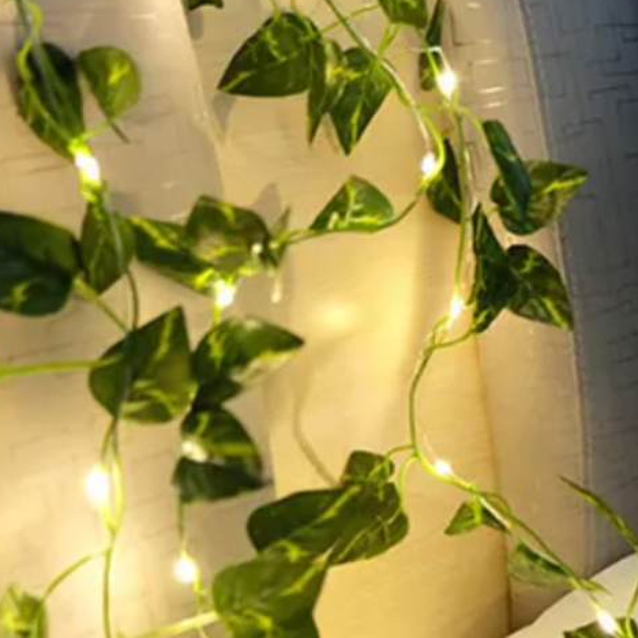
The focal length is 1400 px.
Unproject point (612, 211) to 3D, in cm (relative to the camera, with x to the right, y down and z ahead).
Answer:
(19, -7, 87)

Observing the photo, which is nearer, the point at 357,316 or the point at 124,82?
the point at 124,82

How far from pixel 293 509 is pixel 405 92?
0.29 metres

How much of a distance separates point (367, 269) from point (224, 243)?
0.17 metres

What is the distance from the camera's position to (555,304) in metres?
0.81

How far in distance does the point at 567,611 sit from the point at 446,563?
79 mm

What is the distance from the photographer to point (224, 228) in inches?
26.8

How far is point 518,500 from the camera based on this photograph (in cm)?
88

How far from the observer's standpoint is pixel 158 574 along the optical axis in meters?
0.69

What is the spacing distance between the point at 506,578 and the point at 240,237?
0.34m

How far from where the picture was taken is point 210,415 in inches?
24.8

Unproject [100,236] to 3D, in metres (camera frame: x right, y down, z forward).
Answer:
(-0.10, -0.04, 0.63)

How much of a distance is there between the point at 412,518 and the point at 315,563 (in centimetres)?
23

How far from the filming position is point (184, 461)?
625 mm

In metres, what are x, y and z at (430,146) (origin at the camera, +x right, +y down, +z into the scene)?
(0.07, -0.11, 0.85)

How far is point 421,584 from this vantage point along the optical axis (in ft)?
2.83

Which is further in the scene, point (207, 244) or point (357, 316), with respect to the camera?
point (357, 316)

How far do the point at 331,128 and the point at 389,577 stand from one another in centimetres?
27

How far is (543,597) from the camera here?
0.89 metres

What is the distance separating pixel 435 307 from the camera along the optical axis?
2.84ft
